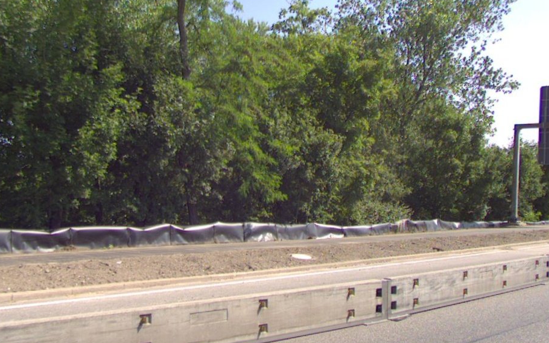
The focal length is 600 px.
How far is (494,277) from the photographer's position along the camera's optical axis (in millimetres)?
10340

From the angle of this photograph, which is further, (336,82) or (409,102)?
(409,102)

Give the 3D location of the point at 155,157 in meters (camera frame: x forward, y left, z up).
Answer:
(16.88, 3.41, 0.41)

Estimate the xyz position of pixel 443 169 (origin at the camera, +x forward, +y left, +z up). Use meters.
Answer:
(34.56, -9.23, 0.10)

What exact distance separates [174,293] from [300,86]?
15.1m

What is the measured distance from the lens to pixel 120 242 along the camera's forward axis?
16.0 meters

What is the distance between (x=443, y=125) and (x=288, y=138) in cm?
1586

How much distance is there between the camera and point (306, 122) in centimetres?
2483

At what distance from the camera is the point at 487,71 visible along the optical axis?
125ft

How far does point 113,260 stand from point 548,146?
30.4 m

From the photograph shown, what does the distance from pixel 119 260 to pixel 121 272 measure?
1.09 metres

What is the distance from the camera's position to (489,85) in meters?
38.5

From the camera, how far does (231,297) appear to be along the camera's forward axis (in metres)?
9.40

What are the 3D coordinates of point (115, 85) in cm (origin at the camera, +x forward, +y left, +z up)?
(1733, 468, 245)

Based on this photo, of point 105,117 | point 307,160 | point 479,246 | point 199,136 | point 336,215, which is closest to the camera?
point 105,117

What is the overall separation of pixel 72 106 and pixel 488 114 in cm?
2878

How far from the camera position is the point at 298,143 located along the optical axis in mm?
21275

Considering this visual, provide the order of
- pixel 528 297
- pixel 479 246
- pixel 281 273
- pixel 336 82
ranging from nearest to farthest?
1. pixel 528 297
2. pixel 281 273
3. pixel 479 246
4. pixel 336 82

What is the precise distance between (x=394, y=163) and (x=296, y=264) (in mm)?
23170

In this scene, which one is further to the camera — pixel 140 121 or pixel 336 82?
pixel 336 82

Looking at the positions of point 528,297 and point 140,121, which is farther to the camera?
point 140,121

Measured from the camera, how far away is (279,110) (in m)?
22.5

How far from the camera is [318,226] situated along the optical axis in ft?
75.3
